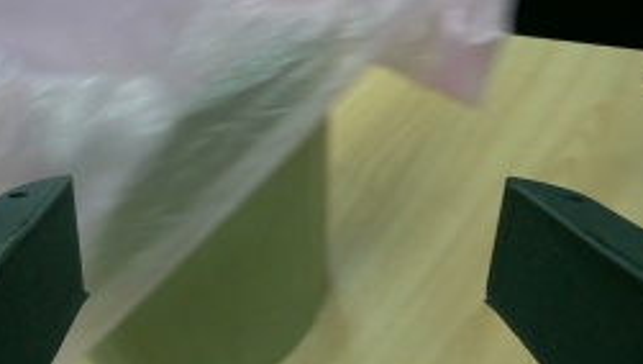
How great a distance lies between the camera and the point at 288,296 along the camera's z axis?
0.287m

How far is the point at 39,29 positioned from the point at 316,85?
0.100m

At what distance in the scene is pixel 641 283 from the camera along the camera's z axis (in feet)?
0.245

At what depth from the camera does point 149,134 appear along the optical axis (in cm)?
16.9

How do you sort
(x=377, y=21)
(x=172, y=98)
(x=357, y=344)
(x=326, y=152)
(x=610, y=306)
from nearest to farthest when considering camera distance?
(x=610, y=306)
(x=172, y=98)
(x=377, y=21)
(x=326, y=152)
(x=357, y=344)

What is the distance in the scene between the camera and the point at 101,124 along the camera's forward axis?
171 millimetres

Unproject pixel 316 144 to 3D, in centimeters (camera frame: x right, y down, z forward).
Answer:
(-0.3, -1.7, 26.5)

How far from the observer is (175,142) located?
0.173 m

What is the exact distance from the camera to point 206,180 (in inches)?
7.24

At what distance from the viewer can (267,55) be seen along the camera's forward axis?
0.178 m

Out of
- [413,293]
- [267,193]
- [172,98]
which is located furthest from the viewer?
[413,293]

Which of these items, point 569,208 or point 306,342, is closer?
point 569,208

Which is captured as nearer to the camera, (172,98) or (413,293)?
(172,98)

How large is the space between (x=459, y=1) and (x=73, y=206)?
171mm

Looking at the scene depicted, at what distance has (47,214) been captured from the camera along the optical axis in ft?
0.264

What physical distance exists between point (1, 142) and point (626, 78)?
494mm

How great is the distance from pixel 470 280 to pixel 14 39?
0.276 meters

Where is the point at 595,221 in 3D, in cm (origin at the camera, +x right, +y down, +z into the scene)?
(4.0, 0.6, 8.8)

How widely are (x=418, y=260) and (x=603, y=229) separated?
0.280 metres

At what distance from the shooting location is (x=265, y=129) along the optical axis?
0.606 ft

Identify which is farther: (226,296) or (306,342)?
(306,342)

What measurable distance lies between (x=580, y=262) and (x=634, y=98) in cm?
45.4

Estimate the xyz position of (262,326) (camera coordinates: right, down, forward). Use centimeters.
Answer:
(-3.1, 7.5, 28.3)
